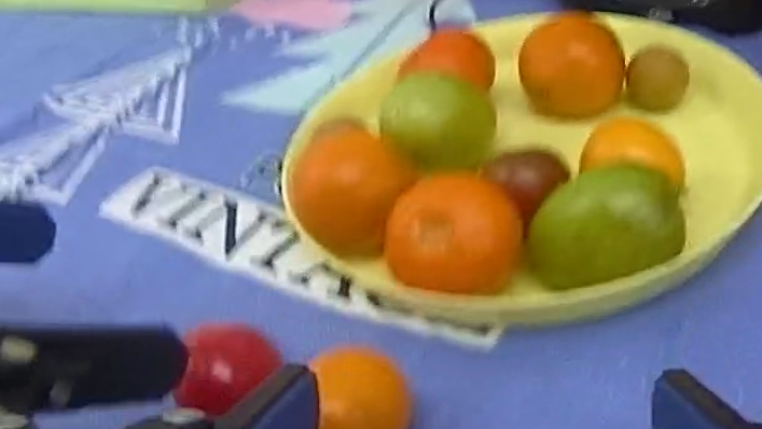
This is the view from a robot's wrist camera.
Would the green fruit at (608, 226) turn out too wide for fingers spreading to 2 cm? yes
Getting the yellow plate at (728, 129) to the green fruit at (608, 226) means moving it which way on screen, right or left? left
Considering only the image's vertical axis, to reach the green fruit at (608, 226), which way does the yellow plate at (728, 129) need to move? down
